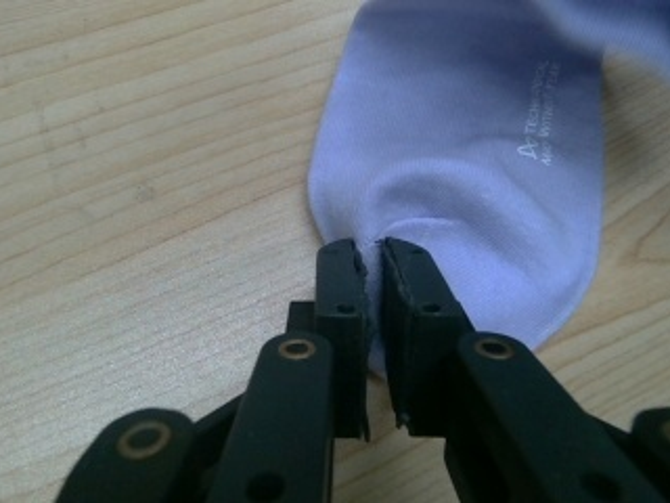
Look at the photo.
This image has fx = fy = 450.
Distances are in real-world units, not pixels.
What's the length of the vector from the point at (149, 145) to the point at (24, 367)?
approximately 6.3 centimetres

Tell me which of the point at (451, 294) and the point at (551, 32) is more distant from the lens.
the point at (551, 32)

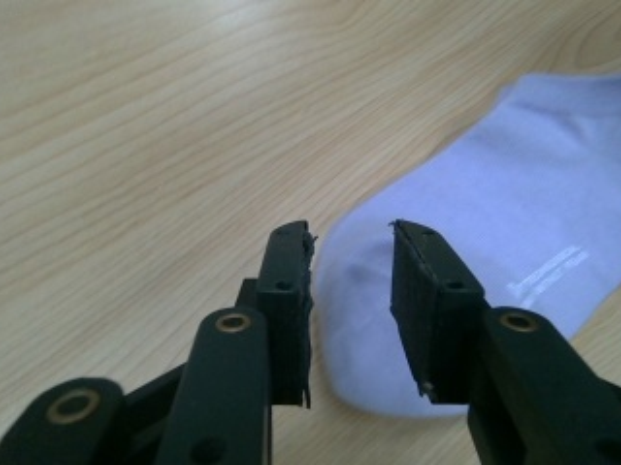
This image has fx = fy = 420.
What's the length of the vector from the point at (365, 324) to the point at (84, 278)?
approximately 9.6 centimetres

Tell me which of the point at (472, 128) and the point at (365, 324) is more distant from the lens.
the point at (472, 128)

